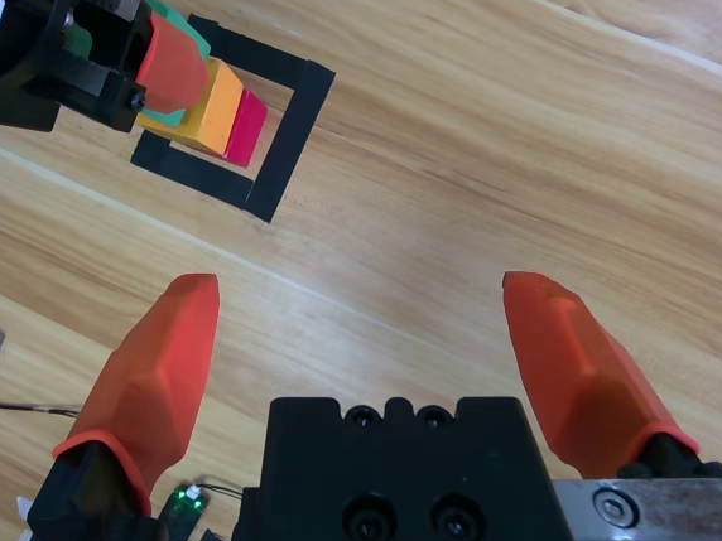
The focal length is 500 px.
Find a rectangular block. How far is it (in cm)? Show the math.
Position in the image: (250, 116)
Endpoints: (236, 165), (256, 97)
Span in the image = √((256 − 236)² + (165 − 97)²) = 71 px
True span ≈ 4.1 cm
Depth = focal length × true span / span in the image = 500 × 4.1 / 71 = 28.9 cm
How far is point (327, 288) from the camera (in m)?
0.312
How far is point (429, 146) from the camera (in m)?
0.303
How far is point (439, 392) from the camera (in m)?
0.307
